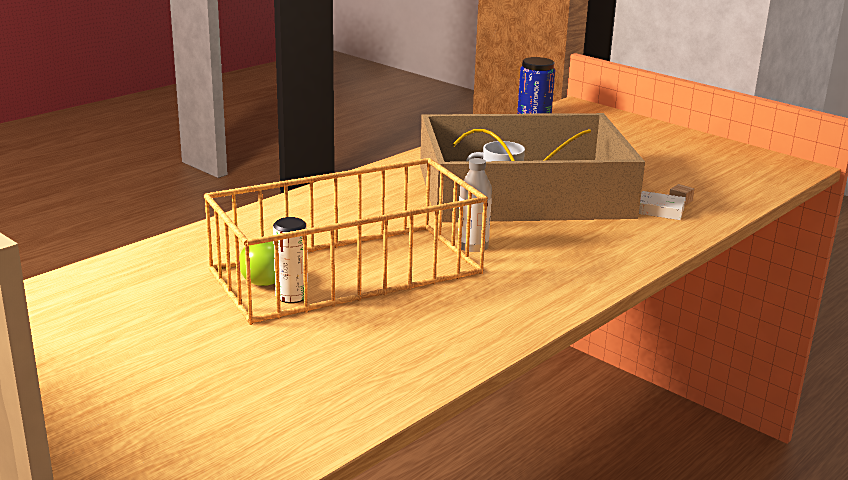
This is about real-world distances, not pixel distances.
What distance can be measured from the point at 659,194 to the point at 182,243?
0.945 metres

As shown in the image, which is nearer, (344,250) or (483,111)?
(344,250)

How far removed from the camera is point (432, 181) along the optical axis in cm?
204.0

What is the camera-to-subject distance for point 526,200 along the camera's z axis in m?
1.991

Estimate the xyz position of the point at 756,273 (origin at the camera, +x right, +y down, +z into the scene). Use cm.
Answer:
(82.0, 8.3, 254.7)

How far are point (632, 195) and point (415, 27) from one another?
3.712 metres

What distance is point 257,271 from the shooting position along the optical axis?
1.690 metres

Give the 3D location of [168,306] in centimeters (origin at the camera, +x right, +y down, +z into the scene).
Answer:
(-41.0, 10.7, 165.9)

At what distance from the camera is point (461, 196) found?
72.71 inches

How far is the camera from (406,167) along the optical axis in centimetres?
187.8

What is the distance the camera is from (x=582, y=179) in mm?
1985

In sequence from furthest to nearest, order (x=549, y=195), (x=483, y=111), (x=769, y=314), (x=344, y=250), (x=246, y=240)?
(x=483, y=111), (x=769, y=314), (x=549, y=195), (x=344, y=250), (x=246, y=240)

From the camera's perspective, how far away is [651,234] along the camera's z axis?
196.8 centimetres

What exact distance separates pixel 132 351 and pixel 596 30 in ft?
9.728

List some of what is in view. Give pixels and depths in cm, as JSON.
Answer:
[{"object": "block", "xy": [683, 192], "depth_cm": 209.1}, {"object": "box", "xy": [661, 205], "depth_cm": 203.7}]

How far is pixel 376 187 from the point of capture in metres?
2.145

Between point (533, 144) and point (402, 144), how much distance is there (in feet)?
7.793

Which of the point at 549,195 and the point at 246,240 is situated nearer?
the point at 246,240
